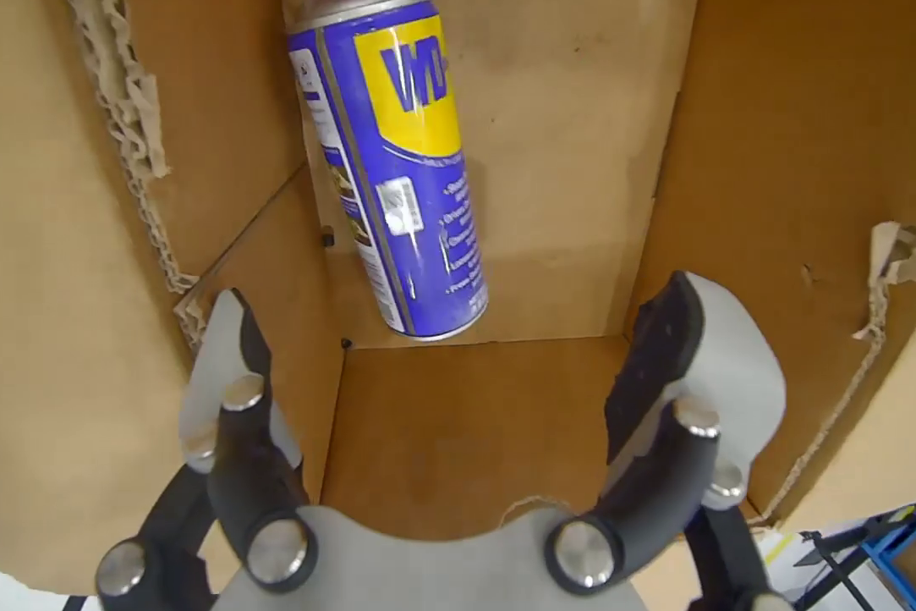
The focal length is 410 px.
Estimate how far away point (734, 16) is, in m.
0.18
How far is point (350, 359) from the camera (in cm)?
29.3
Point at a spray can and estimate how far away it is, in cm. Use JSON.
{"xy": [366, 36], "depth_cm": 14.8}
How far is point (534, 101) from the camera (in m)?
0.22
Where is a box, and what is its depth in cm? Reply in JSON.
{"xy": [754, 67], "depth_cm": 17.6}
